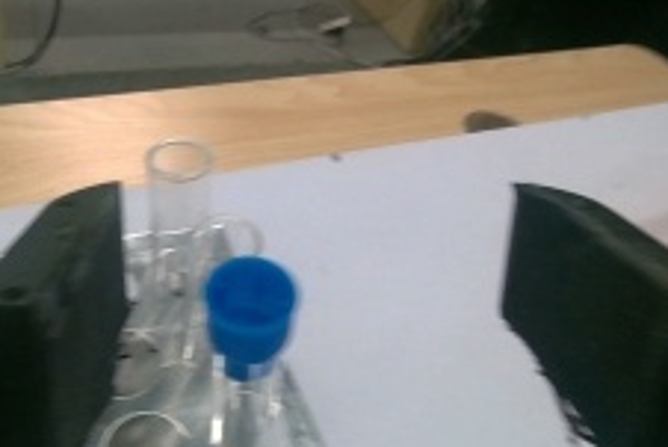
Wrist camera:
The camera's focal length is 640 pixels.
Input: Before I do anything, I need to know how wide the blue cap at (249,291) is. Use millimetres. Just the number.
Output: 13
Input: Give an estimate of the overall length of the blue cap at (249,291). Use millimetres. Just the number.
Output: 20
